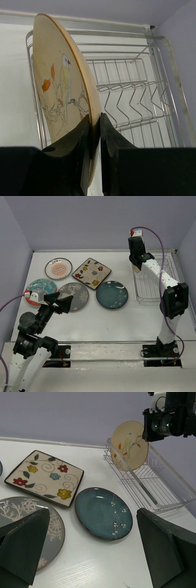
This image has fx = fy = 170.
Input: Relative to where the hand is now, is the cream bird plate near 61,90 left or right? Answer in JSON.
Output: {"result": "left"}
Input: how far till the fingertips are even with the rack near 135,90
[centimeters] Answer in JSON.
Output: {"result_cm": 21.7}
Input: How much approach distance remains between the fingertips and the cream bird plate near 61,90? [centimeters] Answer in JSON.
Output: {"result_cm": 5.6}
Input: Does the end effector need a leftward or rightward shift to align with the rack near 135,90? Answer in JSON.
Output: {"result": "right"}
